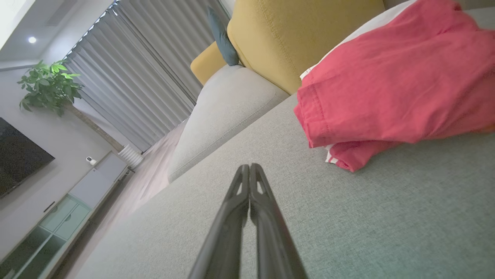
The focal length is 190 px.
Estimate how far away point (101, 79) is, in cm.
337.5
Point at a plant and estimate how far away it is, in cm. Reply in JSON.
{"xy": [48, 85], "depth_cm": 254.7}
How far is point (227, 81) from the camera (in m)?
1.35
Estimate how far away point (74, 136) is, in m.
2.86
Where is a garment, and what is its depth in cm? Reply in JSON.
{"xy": [390, 85], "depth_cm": 16.5}
